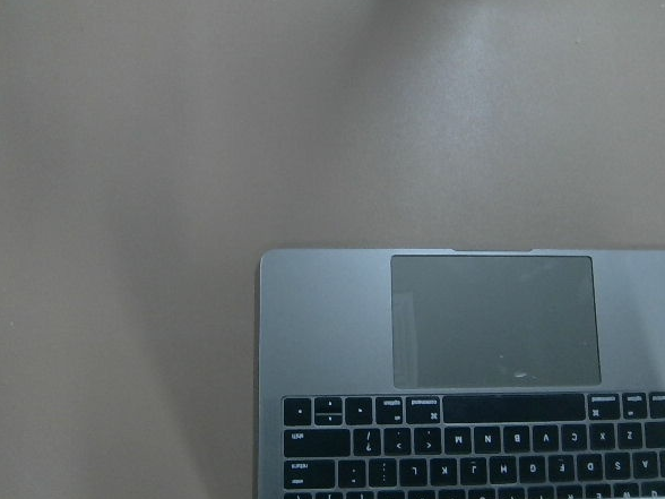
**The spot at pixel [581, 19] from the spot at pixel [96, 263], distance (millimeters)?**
382 millimeters

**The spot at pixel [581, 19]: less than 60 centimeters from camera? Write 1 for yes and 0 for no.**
1

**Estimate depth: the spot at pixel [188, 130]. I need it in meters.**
0.352 meters

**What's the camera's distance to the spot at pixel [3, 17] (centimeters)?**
35.2 centimeters

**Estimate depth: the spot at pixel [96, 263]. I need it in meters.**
0.333 meters

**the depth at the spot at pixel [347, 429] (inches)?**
12.8 inches

